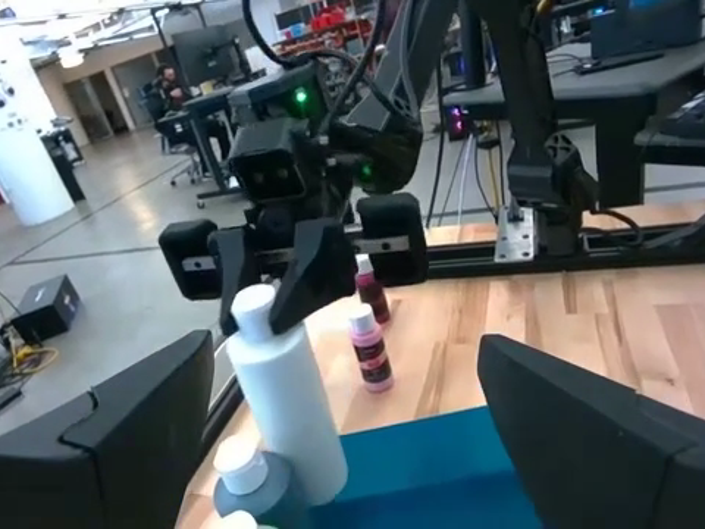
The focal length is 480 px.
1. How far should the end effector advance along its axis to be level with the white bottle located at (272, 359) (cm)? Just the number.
14.2
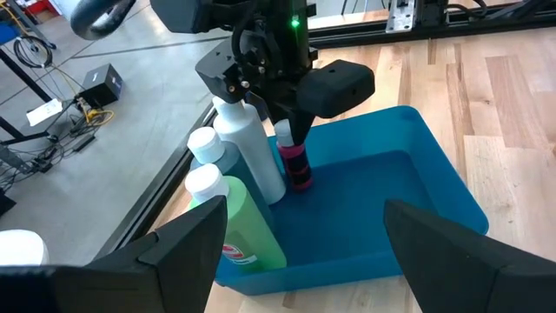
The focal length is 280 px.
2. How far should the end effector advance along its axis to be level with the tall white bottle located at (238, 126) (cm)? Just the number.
18.6
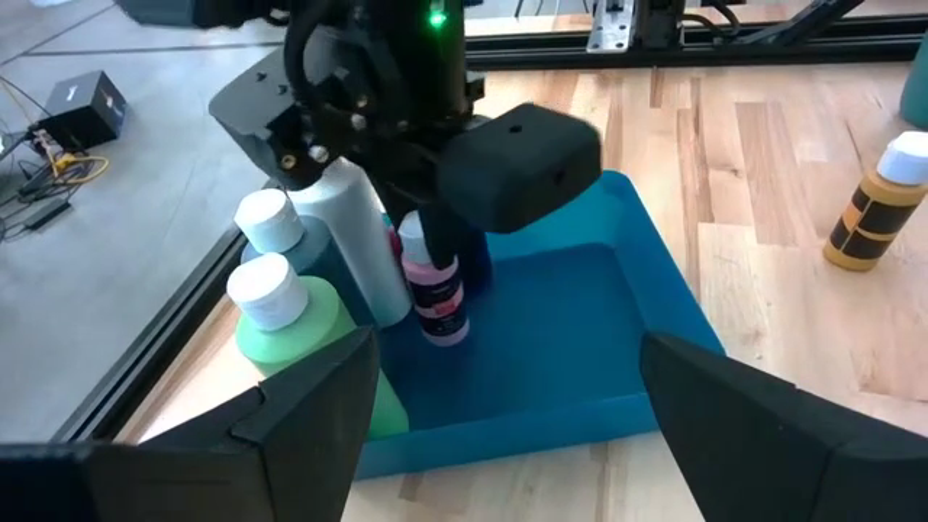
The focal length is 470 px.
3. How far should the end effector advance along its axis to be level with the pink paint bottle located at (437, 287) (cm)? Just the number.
17.0
